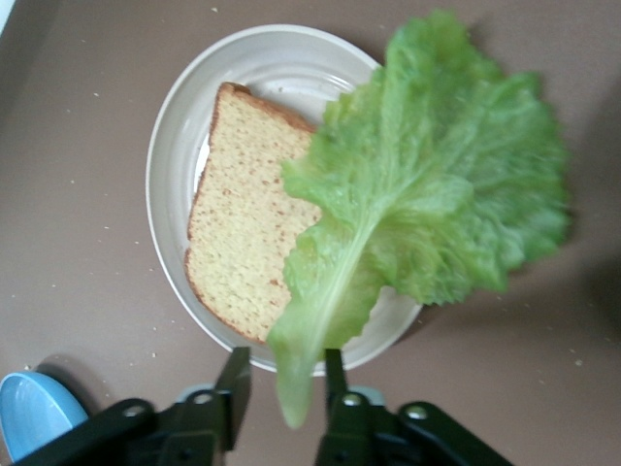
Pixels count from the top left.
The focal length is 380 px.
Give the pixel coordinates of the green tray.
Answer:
The camera can't see the green tray from here.
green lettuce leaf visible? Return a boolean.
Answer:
True
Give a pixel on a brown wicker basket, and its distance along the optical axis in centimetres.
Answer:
I don't see a brown wicker basket.
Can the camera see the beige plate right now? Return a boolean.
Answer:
True
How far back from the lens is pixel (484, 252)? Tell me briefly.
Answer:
The depth at pixel (484, 252) is 15.3 centimeters.
